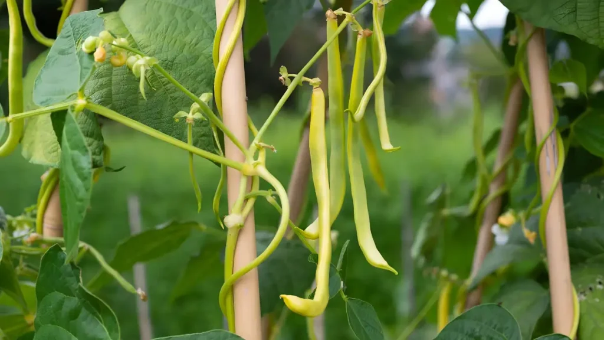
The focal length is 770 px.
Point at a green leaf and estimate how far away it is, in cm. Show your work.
Position in the image: (74, 183)
Endpoints: (72, 259), (73, 116)
Size in pixels = √((73 - 72)² + (259 - 116)²) = 143 px
Actual size ≈ 8.0 cm
Depth = focal length · actual size / size in pixels = 770 · 8.0 / 143 = 43.1 cm
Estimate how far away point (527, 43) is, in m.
0.63
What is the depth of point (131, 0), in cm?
58.7
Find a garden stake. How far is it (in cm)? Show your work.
Position in the image: (546, 182)
Endpoints: (531, 25), (565, 332)
Size in pixels = √((565 - 531)² + (332 - 25)²) = 309 px
Actual size ≈ 25.0 cm
Depth = focal length · actual size / size in pixels = 770 · 25.0 / 309 = 62.3 cm
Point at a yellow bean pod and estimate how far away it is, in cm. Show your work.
Position in the image: (357, 164)
Endpoints: (358, 33), (370, 264)
Size in pixels = √((370 - 358)² + (264 - 33)²) = 231 px
Actual size ≈ 15.7 cm
Depth = focal length · actual size / size in pixels = 770 · 15.7 / 231 = 52.3 cm
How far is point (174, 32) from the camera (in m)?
0.55
